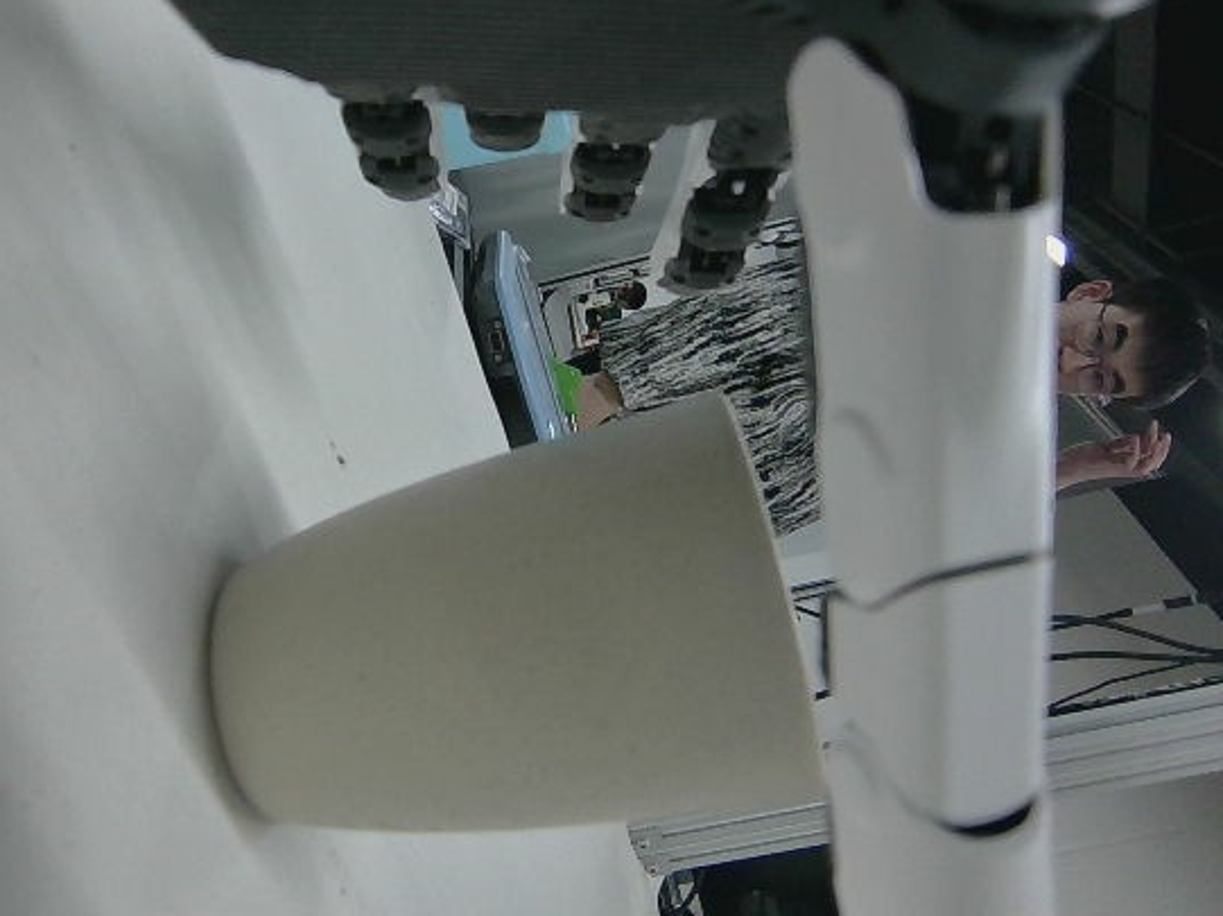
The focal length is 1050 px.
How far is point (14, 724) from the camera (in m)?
0.141
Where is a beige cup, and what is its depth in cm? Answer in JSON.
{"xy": [541, 634], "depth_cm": 17.2}
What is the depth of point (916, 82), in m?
0.072
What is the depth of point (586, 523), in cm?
17.7
